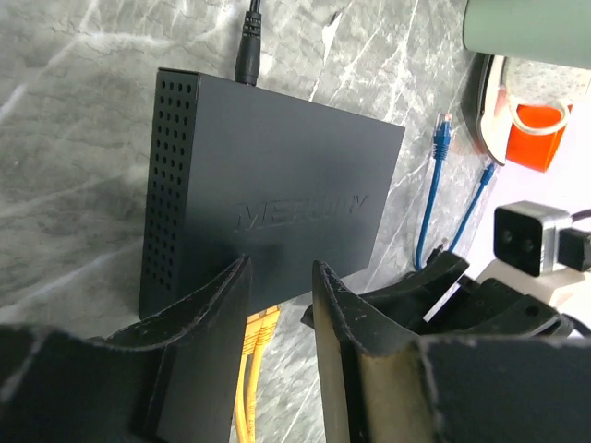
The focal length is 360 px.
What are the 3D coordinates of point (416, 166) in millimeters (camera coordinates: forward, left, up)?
(333, -113, 53)

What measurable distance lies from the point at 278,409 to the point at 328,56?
250 mm

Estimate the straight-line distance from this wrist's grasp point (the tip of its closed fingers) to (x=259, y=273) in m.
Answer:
0.02

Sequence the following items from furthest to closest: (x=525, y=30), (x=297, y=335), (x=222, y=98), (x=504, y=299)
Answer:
(x=525, y=30)
(x=297, y=335)
(x=504, y=299)
(x=222, y=98)

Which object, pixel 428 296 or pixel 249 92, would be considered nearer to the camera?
pixel 249 92

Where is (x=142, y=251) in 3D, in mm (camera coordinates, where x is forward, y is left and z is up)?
(142, 60, -11)

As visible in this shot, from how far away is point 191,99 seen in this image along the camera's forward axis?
11.3 centimetres

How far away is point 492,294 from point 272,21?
20.1 centimetres

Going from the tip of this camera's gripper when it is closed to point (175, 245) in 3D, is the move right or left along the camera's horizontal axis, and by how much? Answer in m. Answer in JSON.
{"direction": "left", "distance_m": 0.036}

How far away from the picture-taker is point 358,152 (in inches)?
7.82

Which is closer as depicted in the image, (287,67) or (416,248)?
(287,67)

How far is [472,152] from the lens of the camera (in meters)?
0.47

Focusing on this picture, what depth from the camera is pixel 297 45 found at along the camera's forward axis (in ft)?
0.56

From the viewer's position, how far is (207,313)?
0.289 ft

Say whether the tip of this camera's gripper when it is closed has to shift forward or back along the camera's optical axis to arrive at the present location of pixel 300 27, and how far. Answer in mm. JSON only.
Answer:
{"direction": "forward", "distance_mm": 20}

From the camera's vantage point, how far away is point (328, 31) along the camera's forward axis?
0.18 meters

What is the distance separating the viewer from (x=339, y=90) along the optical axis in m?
0.21

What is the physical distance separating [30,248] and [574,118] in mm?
809

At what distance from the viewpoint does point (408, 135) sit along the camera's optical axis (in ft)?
0.98

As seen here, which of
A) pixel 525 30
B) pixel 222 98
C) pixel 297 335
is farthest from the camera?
pixel 525 30

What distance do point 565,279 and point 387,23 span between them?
19.1 cm

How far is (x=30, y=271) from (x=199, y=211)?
0.182 ft

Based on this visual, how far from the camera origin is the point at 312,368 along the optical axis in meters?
0.30

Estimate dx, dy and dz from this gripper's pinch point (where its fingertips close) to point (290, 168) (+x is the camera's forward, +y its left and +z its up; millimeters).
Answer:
(8, -4, 42)

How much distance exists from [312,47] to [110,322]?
156mm

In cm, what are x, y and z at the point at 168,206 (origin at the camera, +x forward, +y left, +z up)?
(12.8, 4.5, 0.6)

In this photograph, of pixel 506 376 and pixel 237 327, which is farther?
pixel 237 327
